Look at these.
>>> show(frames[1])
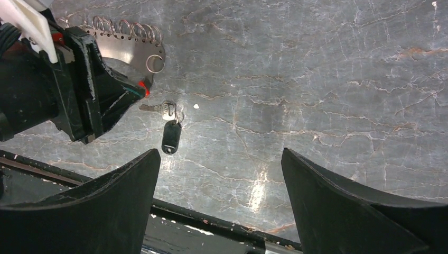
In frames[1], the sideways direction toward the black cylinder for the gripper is left.
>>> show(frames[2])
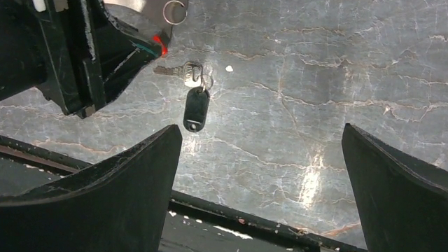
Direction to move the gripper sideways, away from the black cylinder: right.
